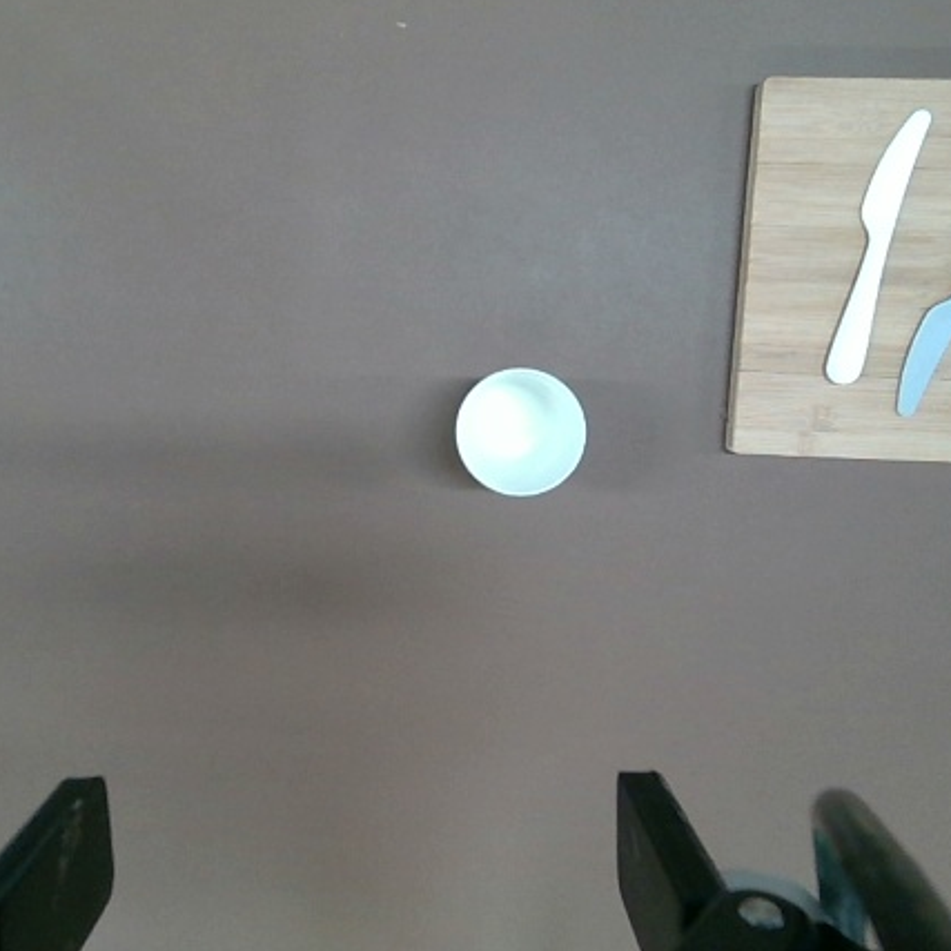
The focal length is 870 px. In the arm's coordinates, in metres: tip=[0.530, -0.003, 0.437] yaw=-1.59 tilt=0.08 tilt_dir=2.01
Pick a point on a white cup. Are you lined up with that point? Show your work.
White cup: at (520, 430)
Where the gripper would land: (442, 463)
Error right in the picture ≈ 0.053 m
Error up in the picture ≈ 0.024 m
Picture right, in the arm's axes = (cos(yaw), sin(yaw)) = (cos(-1.59), sin(-1.59)) = (-0.019, -1.000)
Picture up, in the arm's axes = (-sin(yaw), cos(yaw)) = (1.000, -0.019)
Move = error right × picture right + error up × picture up = 0.053 × (-0.019, -1.000) + 0.024 × (1.000, -0.019) = (0.023, -0.053) m
Goal = tip + move = (0.530, -0.003) + (0.023, -0.053) = (0.553, -0.056) m
Distance to move = √(0.023² + (-0.053)²) = 0.058 m
Lined up (within 0.02 m)? 0.058 ≥ 0.02, so no
